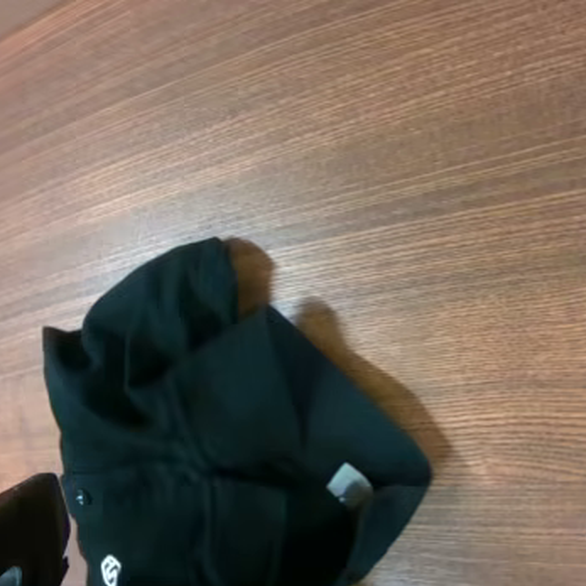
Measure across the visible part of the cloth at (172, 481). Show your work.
Real span ≈ 19.3 cm
Opposite edges: (88, 563), (312, 348)
Span in the image = √((312 - 88)² + (563 - 348)²) = 310 px
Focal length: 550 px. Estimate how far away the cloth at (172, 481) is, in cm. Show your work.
Depth = focal length × real span / span in the image = 550 × 19.3 / 310 = 34.2 cm
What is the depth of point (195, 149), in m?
0.373
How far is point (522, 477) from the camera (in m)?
0.287
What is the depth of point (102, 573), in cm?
32.8
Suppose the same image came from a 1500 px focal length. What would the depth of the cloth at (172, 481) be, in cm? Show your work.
Depth = focal length × real span / span in the image = 1500 × 19.3 / 310 = 93.4 cm
